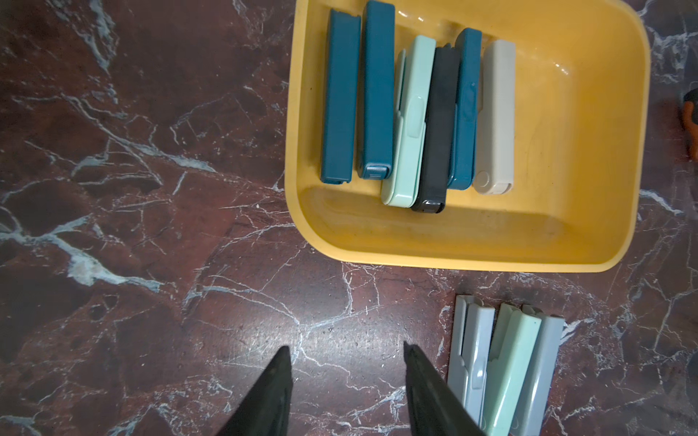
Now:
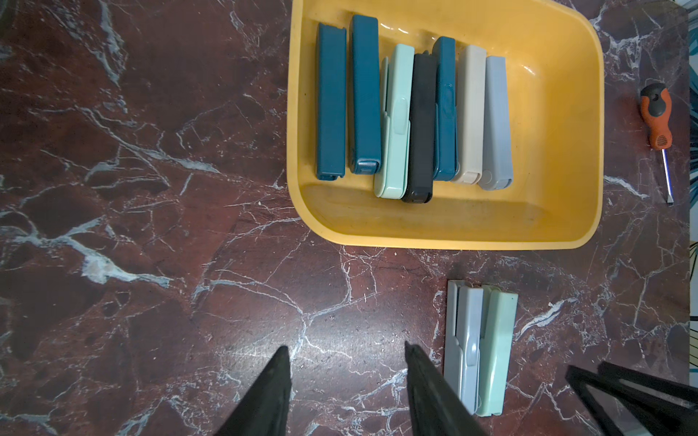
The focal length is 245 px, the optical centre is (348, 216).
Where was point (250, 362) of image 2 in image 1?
[242, 372]
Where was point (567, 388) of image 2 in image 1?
[577, 412]
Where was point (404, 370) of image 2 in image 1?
[404, 386]
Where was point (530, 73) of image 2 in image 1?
[562, 72]
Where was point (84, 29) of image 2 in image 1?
[72, 9]
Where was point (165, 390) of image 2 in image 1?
[153, 398]
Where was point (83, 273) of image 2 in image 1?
[69, 273]
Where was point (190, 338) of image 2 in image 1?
[180, 345]
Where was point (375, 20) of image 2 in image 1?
[392, 7]
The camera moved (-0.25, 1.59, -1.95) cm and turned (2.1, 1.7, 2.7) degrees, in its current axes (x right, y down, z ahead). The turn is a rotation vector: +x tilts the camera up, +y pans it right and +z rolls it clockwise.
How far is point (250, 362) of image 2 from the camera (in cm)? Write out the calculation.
Match in image 1: (242, 372)
Lens distortion: small, but non-square pixels can throw off triangulation
Depth by eye ≈ 23.9 cm
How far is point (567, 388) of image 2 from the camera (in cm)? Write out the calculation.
Match in image 1: (577, 412)
Lens distortion: small, but non-square pixels can throw off triangulation
Depth by eye ≈ 35.9 cm
